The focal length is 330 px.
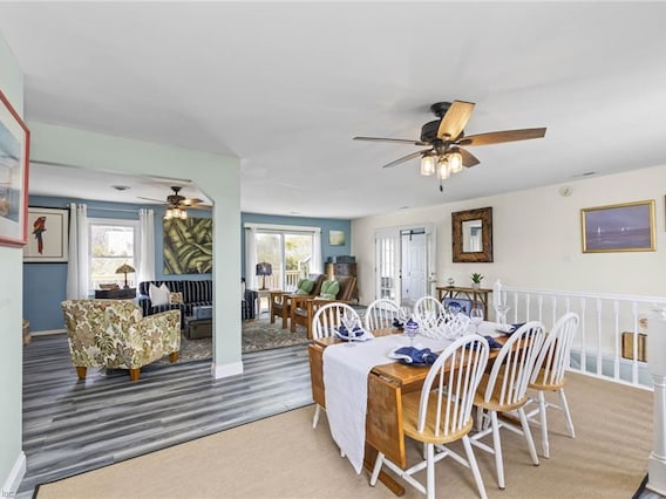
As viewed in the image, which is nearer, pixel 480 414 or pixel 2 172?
pixel 2 172

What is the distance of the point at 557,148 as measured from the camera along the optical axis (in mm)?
3244

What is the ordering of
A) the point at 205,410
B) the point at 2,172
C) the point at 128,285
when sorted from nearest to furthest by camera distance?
1. the point at 2,172
2. the point at 205,410
3. the point at 128,285

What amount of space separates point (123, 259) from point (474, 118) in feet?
21.7

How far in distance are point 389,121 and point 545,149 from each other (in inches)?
72.1

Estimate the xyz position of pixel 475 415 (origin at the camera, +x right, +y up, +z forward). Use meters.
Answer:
(1.19, -1.37, 2.69)

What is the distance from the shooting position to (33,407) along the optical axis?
3.00 metres

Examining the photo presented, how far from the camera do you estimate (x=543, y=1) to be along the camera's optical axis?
4.56 ft

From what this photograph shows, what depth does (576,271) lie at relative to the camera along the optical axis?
4619mm

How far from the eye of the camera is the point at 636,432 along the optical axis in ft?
7.65

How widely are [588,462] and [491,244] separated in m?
4.18

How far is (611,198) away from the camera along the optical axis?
14.0ft

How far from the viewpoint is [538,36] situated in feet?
5.27

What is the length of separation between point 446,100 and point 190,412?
3183mm

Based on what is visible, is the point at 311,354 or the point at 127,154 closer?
the point at 311,354

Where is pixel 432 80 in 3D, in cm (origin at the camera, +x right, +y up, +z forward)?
(62, 105, 202)

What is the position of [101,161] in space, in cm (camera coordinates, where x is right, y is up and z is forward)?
(-208, 80, 308)

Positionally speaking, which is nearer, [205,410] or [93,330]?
[205,410]

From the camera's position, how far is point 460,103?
185 cm

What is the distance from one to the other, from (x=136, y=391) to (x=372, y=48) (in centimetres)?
359

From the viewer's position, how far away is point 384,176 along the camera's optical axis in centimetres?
445

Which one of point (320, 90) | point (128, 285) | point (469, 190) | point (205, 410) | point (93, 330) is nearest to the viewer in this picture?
point (320, 90)

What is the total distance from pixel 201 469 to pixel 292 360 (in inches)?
83.9
